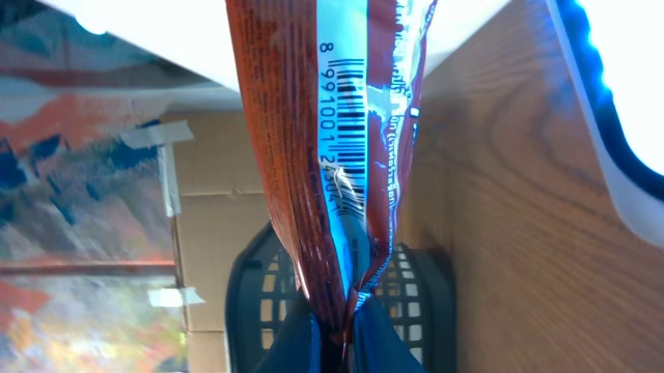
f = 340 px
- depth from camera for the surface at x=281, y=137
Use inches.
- 2.9 in.
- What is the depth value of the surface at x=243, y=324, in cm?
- 41.1 cm.
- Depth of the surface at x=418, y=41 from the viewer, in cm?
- 7.4 cm.
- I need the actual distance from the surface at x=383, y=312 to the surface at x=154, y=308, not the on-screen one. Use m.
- 1.073 m.
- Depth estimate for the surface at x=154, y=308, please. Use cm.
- 95.7 cm.
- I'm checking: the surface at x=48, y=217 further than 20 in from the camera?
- Yes.
